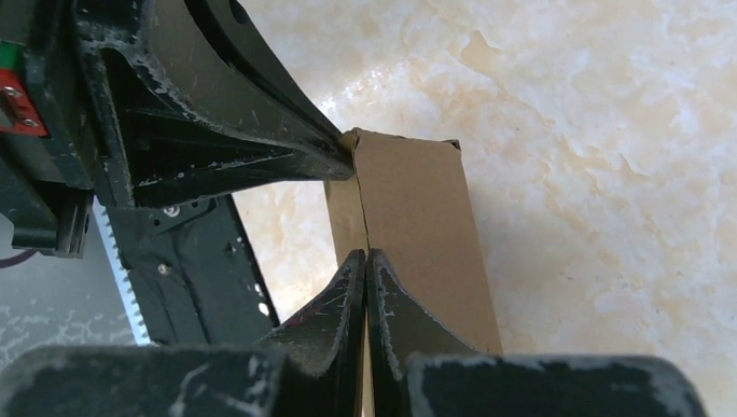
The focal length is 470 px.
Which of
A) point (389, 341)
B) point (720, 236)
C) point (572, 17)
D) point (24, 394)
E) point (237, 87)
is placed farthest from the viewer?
point (572, 17)

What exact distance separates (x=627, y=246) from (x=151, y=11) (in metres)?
0.358

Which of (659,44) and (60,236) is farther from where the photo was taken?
(659,44)

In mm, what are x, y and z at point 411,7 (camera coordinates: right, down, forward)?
(36, -171, 389)

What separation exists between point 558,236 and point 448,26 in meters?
0.192

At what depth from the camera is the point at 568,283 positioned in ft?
1.152

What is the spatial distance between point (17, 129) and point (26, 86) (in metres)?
0.015

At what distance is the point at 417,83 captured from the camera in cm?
38.4

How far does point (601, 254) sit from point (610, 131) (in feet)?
0.309

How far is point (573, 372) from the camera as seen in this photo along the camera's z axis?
3.3 centimetres

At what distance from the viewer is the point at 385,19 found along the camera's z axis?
39.3 cm

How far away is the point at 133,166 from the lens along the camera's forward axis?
13.3 cm

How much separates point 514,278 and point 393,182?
0.700 ft

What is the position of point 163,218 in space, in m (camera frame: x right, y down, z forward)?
(-0.182, 0.008, 0.417)

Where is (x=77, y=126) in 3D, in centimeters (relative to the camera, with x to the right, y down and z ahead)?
(-5.5, -1.6, 8.9)

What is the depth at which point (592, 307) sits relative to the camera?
0.347 metres

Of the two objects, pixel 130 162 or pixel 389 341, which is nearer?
pixel 389 341

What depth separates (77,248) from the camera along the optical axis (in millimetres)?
138

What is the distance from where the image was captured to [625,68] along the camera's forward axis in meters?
0.349

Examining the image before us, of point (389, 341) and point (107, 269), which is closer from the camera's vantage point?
point (389, 341)

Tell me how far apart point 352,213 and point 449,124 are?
0.718 ft

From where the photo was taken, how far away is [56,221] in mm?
132

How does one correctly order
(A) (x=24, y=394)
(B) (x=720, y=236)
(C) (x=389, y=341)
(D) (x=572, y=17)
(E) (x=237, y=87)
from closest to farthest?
(A) (x=24, y=394) < (C) (x=389, y=341) < (E) (x=237, y=87) < (B) (x=720, y=236) < (D) (x=572, y=17)
